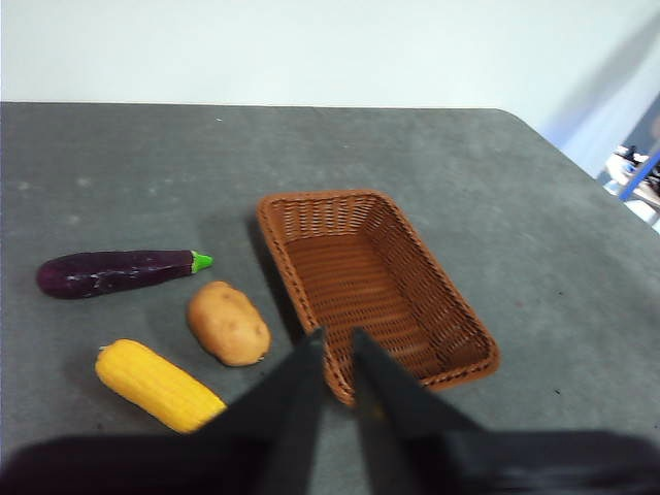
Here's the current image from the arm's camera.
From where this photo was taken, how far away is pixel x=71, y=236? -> 52.7 centimeters
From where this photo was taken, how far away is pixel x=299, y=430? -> 9.8 centimeters
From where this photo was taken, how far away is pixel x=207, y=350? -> 45.5 centimeters
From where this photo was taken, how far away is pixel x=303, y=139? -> 81.2 centimeters
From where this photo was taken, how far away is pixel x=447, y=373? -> 44.5 centimeters
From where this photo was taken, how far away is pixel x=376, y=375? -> 9.8 centimeters
